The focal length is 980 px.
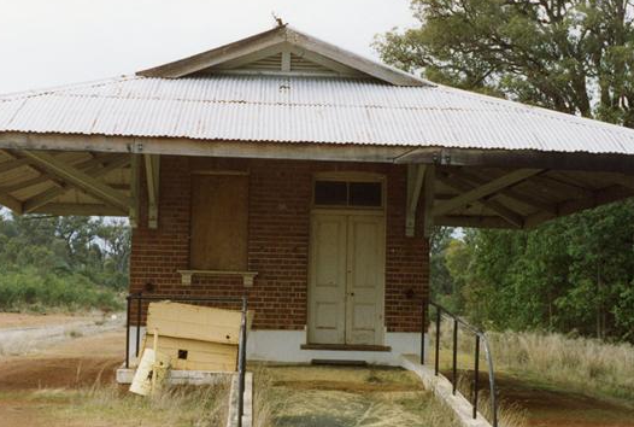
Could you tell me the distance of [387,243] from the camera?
13759 mm

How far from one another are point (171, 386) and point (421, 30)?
652 inches

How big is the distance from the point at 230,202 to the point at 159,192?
994mm

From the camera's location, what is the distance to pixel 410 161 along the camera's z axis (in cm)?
1149

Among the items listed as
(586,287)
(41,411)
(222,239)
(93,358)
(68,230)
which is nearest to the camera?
(41,411)

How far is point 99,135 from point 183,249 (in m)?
2.61

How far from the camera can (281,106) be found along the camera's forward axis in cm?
1306

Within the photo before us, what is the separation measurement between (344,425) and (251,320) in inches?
135

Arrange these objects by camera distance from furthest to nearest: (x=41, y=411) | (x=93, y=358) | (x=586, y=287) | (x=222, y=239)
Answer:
(x=586, y=287) → (x=93, y=358) → (x=222, y=239) → (x=41, y=411)

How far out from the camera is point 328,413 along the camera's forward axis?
10398mm

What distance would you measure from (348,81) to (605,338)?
40.0 ft

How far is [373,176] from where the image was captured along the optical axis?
13933 millimetres

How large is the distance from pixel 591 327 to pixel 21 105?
54.6 ft

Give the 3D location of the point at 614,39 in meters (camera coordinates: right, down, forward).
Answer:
(7.21, -4.23, 24.01)

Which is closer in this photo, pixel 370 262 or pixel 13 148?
pixel 13 148

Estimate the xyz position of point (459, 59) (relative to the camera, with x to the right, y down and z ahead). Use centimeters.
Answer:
(376, -405, 2594)

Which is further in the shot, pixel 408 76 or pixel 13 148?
pixel 408 76

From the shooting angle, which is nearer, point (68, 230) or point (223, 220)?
point (223, 220)

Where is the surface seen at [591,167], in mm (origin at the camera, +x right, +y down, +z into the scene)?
(3227, -546, 11632)

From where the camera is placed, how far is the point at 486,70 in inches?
1016

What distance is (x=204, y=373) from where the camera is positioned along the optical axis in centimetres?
1152

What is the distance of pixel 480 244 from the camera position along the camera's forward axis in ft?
92.2

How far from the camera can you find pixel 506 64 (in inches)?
1005
